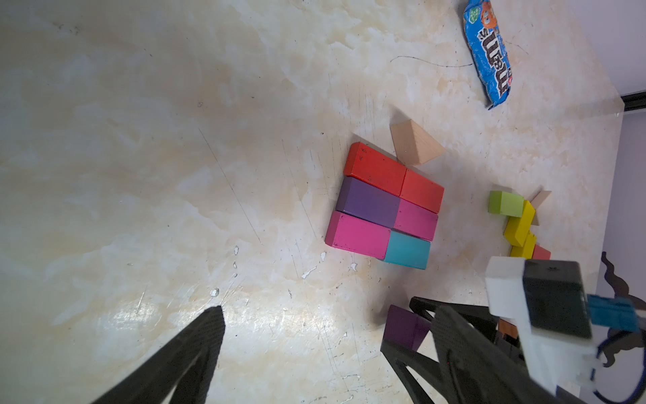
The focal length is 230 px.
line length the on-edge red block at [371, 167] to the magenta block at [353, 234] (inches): 2.3
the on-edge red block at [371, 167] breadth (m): 0.029
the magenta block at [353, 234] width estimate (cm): 2.8
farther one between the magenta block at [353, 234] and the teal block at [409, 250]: teal block
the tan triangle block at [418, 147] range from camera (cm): 21.1
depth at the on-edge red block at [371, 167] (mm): 205
